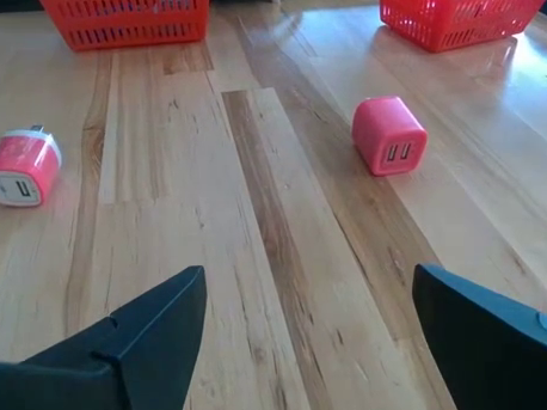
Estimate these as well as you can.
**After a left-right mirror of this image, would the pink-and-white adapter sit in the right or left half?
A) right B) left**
A)

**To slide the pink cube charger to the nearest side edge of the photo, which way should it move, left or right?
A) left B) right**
B)

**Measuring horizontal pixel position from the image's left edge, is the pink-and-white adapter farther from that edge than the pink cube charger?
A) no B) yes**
A)

